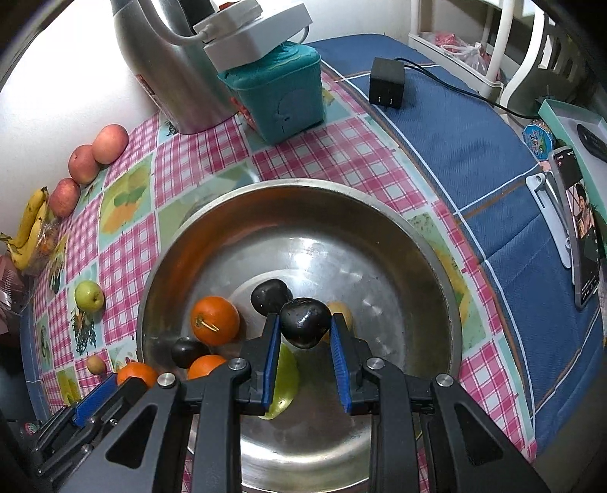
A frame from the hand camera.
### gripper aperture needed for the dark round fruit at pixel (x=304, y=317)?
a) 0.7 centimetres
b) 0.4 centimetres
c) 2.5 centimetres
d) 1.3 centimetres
c

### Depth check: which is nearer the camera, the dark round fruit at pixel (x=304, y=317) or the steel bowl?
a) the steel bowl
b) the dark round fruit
b

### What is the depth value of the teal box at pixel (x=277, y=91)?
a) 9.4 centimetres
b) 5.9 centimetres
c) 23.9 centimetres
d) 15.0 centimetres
d

